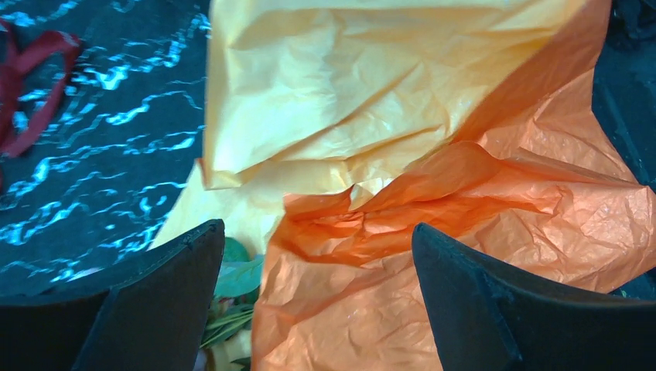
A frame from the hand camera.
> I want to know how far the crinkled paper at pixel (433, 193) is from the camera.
approx. 10.6 in
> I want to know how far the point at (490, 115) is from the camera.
approx. 10.5 in
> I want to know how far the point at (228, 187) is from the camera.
approx. 10.7 in
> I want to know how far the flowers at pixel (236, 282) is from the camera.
approx. 11.8 in
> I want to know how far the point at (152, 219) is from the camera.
approx. 13.8 in
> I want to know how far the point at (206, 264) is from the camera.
approx. 4.9 in
